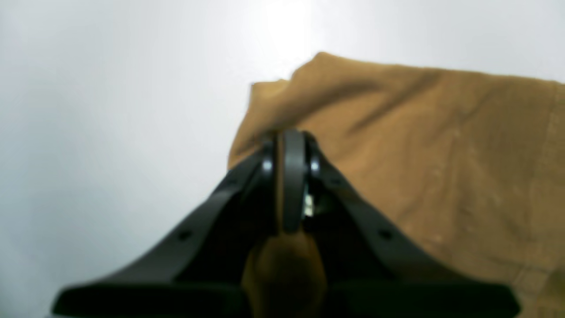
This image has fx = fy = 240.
[request] I need to know: is the point at (333, 151) over 9.6 cm from the camera? Reply YES or NO.
[reply] YES.
[request] Give me the range from the camera to the point at (100, 209). (Unit: cm) No need to be exact.
[reply] 14
[request] Depth to the point at (123, 204), please. (Unit: cm) No need to be exact.
[reply] 14
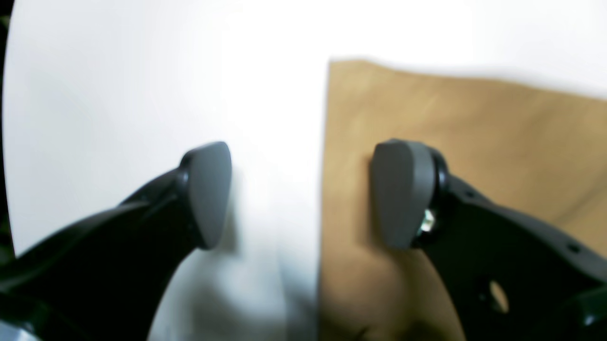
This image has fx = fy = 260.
[request] I need to know: is the point at (540, 103) over 6 cm from the camera? Reply YES or NO.
[reply] YES.
[request] Give me the range from the camera to the point at (395, 210). (Unit: cm) No need to be exact.
[reply] 9
[request] Depth to the point at (450, 54), please. (Unit: cm) No need to be exact.
[reply] 12
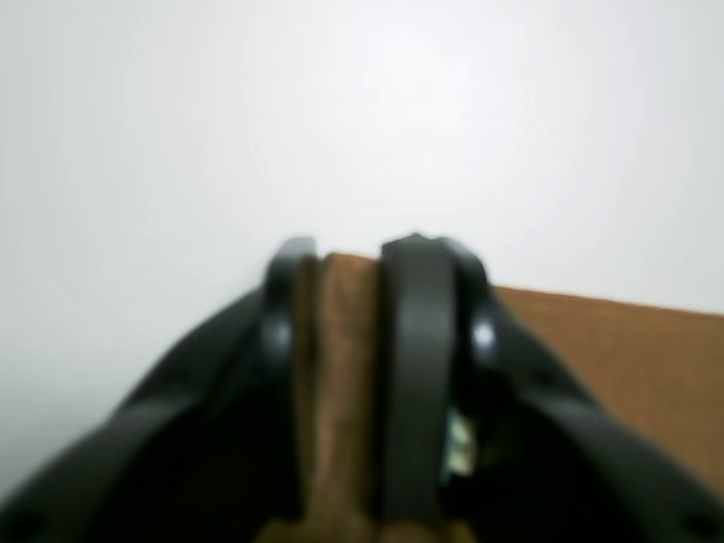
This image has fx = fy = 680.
[request] I need to know: is the point at (55, 48) over 24 cm from the camera? Reply YES or NO.
[reply] NO.
[request] Give me the range from the camera to the point at (432, 542). (Unit: cm) No need to be exact.
[reply] 11
[request] Depth to the point at (651, 505), please. (Unit: cm) No need to be exact.
[reply] 6
